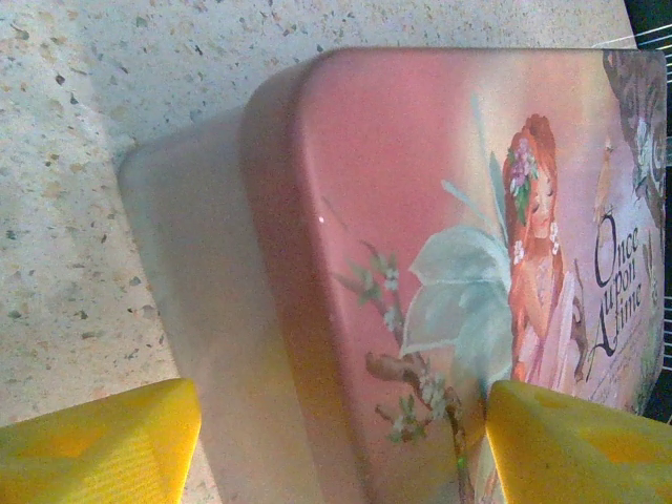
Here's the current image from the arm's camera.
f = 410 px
How far does the camera sit from the point at [316, 479]? No need to be exact.
78 mm
Could you estimate how far the point at [319, 422] is from the camera? No need to be exact.
70 mm
Find the distance between the point at [503, 98] and the camera. No need to be exact.
88 mm
The point at [646, 109] closer than the point at [242, 186]? Return a boolean.
false
